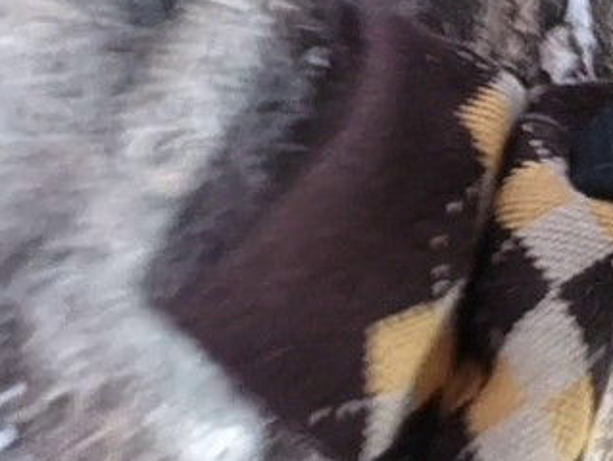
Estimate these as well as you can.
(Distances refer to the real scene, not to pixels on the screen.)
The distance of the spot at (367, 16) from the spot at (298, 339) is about 6.0 cm.
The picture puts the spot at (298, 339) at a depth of 10.7 cm.
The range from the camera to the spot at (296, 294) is 10.7 cm.
